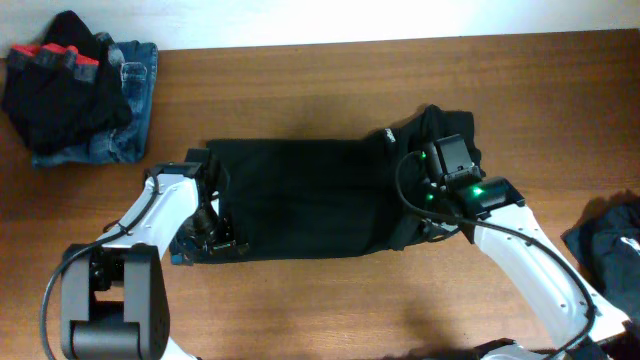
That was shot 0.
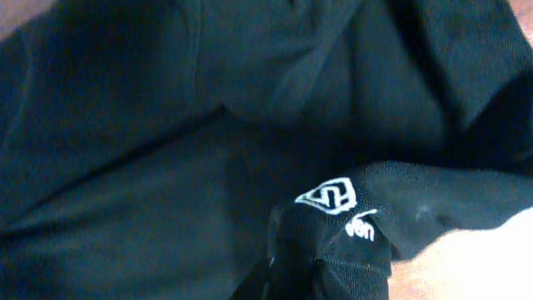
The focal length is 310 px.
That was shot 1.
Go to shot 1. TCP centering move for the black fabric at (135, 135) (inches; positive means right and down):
[-4.3, +0.0]
